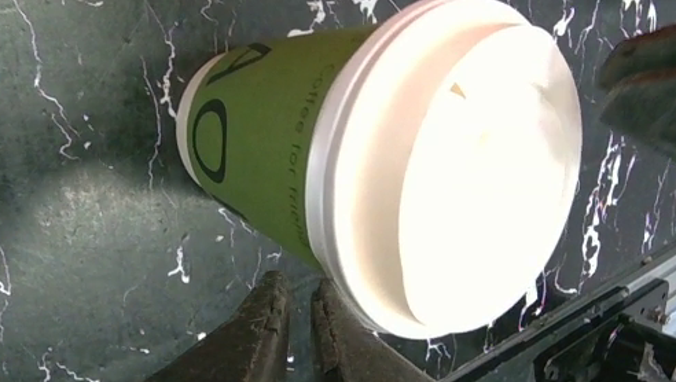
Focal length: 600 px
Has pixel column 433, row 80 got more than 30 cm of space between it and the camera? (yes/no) No
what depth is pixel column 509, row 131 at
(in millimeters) 146 mm
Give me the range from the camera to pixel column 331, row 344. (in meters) 0.098 m
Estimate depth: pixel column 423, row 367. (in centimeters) 35.0 cm
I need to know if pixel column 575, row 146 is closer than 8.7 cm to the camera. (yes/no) No
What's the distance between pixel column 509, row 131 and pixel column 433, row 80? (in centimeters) 3.0 cm
